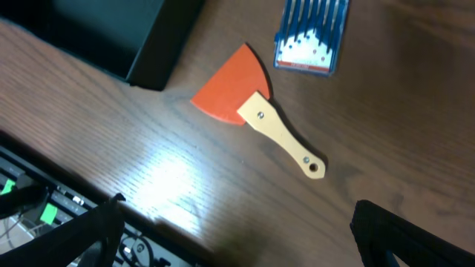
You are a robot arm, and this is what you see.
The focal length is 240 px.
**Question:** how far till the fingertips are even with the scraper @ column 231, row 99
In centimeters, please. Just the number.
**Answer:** 21.3

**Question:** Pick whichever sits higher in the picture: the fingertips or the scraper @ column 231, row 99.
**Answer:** The scraper @ column 231, row 99.

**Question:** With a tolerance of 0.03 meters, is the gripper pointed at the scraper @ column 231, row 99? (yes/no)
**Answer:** Yes.

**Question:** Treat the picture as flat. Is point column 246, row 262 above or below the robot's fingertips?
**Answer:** Below.

